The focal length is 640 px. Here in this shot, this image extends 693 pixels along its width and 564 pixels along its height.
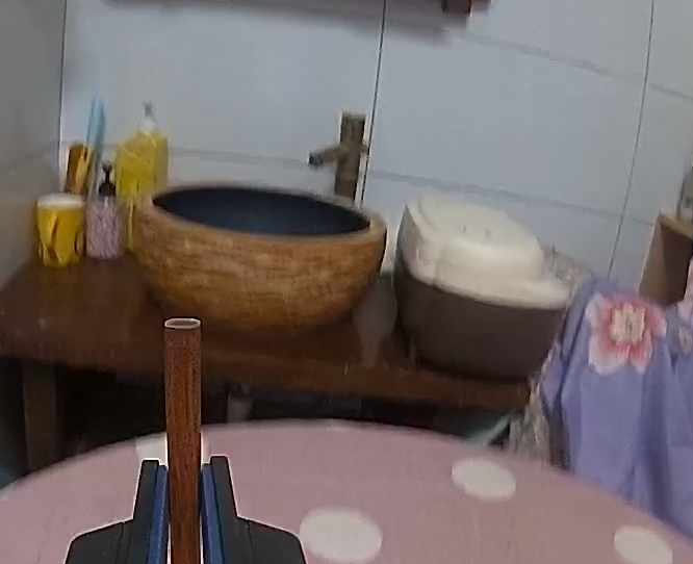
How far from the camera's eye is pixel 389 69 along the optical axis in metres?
1.162

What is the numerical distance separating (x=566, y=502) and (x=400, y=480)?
0.183 meters

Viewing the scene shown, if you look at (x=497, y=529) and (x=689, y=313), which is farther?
(x=689, y=313)

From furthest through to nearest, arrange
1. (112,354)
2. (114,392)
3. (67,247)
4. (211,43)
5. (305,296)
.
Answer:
1. (211,43)
2. (67,247)
3. (114,392)
4. (305,296)
5. (112,354)

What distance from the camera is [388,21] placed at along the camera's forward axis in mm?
1133

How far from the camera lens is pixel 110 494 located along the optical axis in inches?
19.62

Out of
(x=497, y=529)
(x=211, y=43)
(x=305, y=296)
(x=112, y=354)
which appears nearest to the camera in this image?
(x=497, y=529)

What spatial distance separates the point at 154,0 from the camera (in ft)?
3.471

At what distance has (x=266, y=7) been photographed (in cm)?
109.4

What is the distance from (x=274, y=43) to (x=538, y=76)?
527 millimetres

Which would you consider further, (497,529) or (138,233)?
(138,233)

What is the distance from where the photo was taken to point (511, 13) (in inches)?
45.55

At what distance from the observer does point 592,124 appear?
1.251m

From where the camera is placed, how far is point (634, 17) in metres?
1.186

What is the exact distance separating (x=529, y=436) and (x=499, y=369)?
11.7cm

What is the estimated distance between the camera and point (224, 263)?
31.41 inches

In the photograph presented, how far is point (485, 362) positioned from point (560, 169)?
610 mm

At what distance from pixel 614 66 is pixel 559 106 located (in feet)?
0.547

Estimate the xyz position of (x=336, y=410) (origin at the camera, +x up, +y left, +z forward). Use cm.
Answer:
(-17.7, 1.1, 87.9)

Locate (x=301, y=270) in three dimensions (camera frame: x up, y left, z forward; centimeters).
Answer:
(1.5, 5.8, 81.8)

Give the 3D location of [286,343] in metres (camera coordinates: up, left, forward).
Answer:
(-0.083, 0.080, 0.853)

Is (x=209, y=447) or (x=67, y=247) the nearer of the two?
(x=209, y=447)

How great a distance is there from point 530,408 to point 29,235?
0.846m
